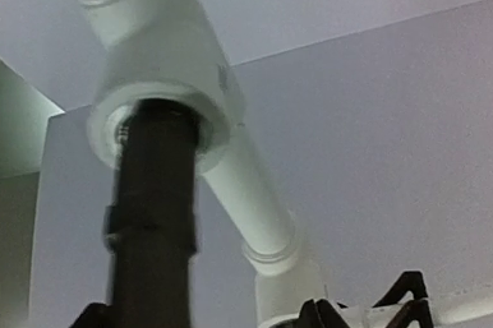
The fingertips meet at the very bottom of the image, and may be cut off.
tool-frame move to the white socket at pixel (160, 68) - 1 cm to the left, 5 cm up, 4 cm forward
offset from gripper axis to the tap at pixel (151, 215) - 1 cm to the left, 3 cm up
